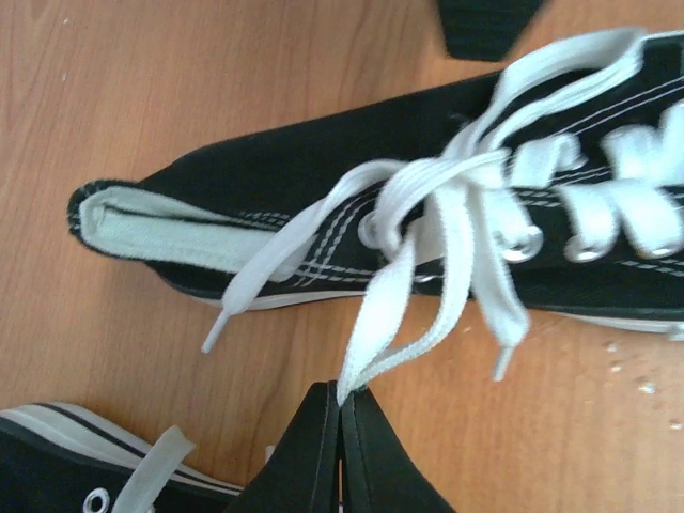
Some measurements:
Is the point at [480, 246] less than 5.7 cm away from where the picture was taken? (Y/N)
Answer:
N
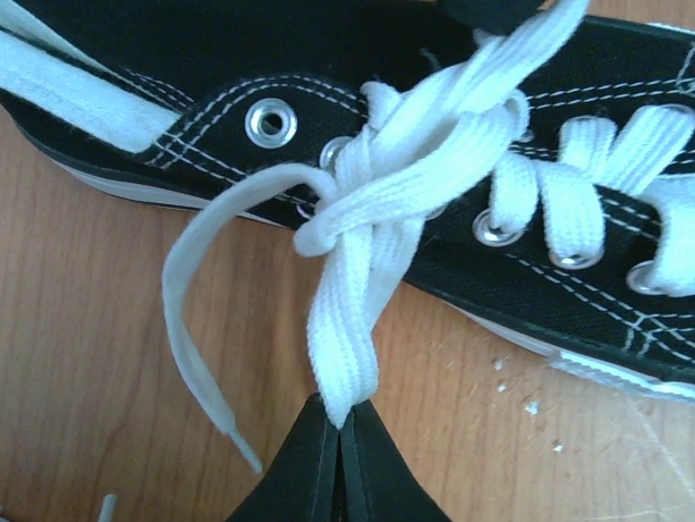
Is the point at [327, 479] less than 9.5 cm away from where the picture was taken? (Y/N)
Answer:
Y
